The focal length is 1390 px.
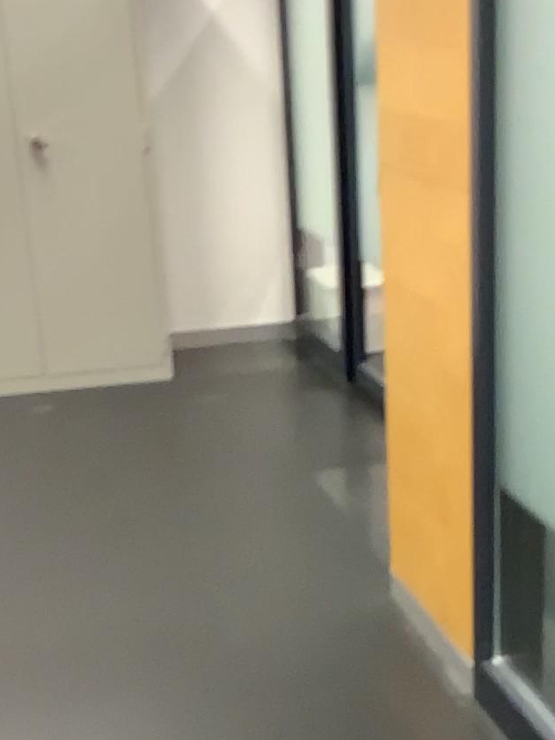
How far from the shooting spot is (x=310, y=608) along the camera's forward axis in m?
3.41

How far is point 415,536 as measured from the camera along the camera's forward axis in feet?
10.5

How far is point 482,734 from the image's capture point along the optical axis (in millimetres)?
2797

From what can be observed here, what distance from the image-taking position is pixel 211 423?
497 cm

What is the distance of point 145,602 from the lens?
3.50 m

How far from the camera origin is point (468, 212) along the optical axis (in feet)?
8.84

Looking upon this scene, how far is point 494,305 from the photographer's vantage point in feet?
8.88

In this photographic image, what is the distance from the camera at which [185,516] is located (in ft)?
13.4

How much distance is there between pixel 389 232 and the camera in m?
3.18
